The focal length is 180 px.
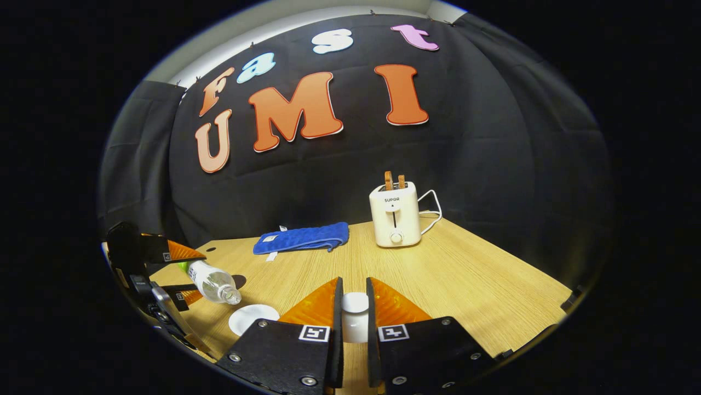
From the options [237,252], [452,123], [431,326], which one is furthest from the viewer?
[237,252]

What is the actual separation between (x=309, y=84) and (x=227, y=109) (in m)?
0.434

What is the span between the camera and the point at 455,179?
57.3 cm

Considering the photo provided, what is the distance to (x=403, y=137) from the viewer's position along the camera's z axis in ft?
1.880

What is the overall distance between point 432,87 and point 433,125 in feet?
0.617

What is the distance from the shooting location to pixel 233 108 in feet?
1.895

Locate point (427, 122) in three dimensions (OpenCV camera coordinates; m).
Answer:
(0.279, -0.327, 0.536)

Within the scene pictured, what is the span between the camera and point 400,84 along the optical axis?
0.498m

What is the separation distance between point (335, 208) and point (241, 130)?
1.882ft

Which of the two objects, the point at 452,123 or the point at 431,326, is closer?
the point at 431,326

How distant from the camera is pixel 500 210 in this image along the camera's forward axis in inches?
19.44

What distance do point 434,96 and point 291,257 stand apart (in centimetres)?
80.6

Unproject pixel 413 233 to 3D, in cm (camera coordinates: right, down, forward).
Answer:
(15.3, 8.7, 41.0)

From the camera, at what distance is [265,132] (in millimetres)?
604

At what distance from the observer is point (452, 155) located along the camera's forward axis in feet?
1.826

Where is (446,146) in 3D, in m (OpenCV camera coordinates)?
(0.352, -0.234, 0.552)

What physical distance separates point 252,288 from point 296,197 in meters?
0.432

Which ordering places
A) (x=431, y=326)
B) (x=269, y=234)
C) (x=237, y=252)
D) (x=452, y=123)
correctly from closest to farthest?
(x=431, y=326) → (x=452, y=123) → (x=237, y=252) → (x=269, y=234)

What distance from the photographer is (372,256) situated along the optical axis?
0.417 metres

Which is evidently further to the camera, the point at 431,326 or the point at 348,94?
the point at 348,94

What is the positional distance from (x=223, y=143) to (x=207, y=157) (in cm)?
14.0

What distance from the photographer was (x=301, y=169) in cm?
63.9
